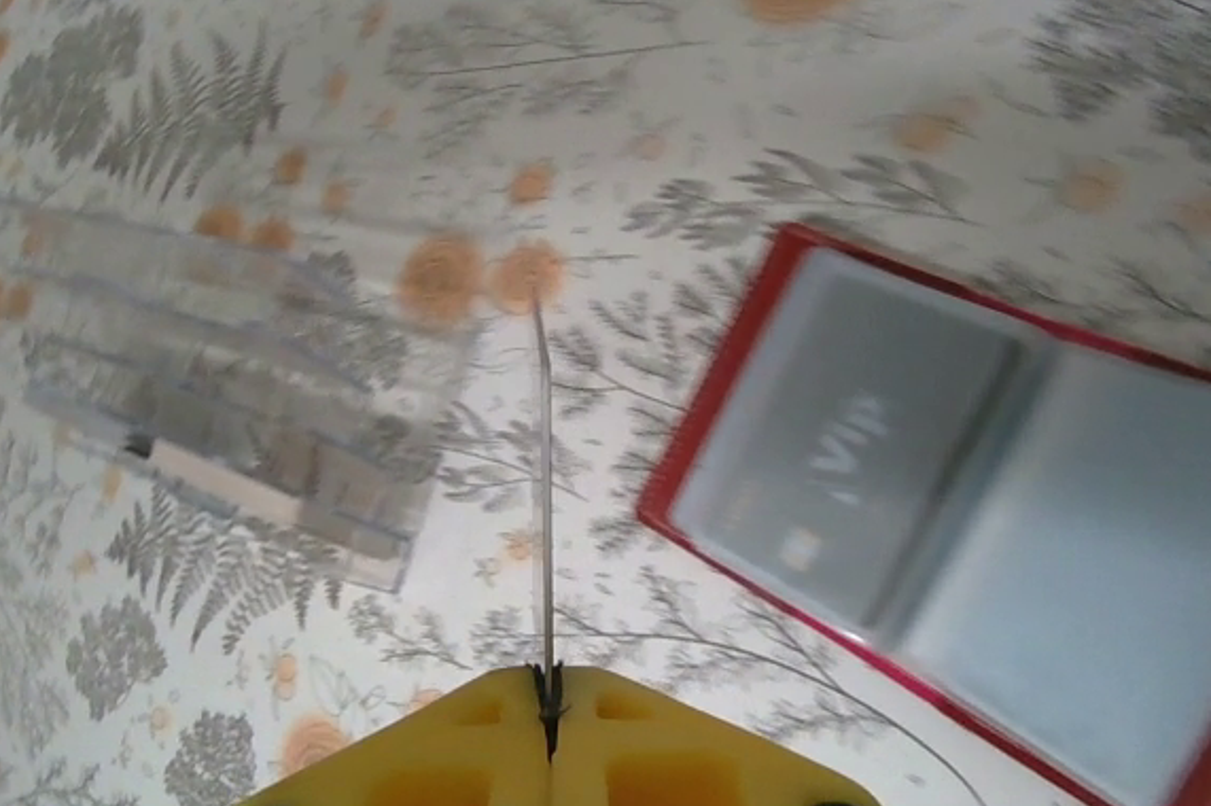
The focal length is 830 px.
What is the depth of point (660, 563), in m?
0.262
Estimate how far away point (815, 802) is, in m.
0.063
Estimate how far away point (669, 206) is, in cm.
28.5
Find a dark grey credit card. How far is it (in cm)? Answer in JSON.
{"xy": [851, 418], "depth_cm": 23.0}
